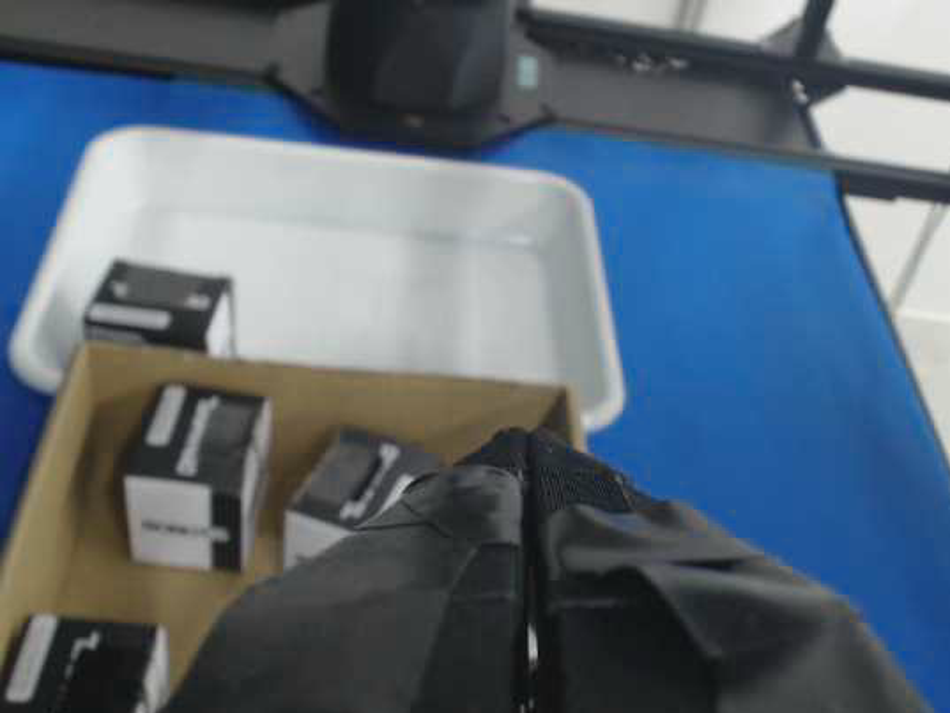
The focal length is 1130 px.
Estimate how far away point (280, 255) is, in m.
0.629
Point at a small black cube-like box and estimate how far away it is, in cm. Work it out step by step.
Pixel: (195, 469)
Endpoints: (182, 567), (205, 388)
Size in pixels = sqrt((205 - 182)**2 + (567 - 388)**2) = 180 px
True size ~ 7.6 cm
Depth = focal length * true size / size in pixels = 1130 * 7.6 / 180 = 47.7 cm
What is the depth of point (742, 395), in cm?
60.8
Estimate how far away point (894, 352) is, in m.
0.660
